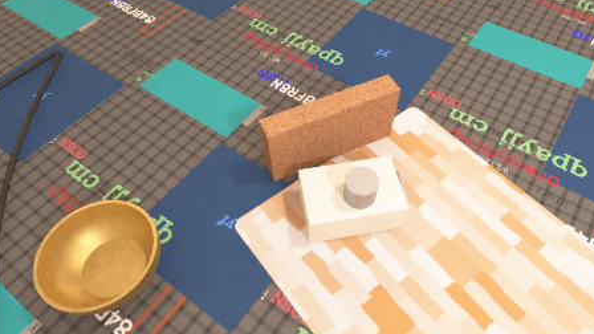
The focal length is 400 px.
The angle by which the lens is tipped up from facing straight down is 35°.
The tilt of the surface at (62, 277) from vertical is 39°.
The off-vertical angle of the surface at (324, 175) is 90°.
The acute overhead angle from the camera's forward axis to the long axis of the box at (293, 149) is 69°.
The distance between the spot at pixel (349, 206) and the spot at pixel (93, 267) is 20.1 cm.
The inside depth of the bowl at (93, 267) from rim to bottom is 2.9 cm.
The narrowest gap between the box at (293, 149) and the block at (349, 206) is 1.8 cm.
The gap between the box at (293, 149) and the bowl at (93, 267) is 10.1 cm.
